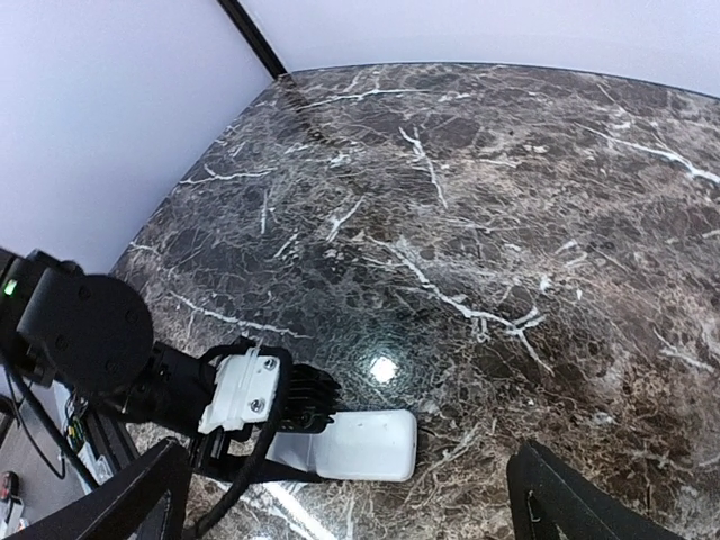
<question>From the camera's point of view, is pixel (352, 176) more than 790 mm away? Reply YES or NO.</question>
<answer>NO</answer>
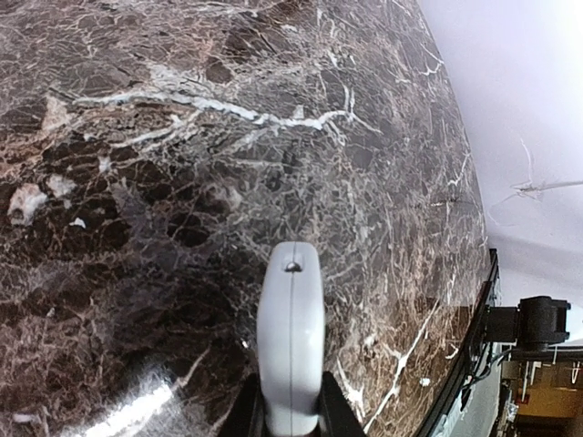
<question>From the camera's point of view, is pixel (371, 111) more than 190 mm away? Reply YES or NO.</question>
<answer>YES</answer>
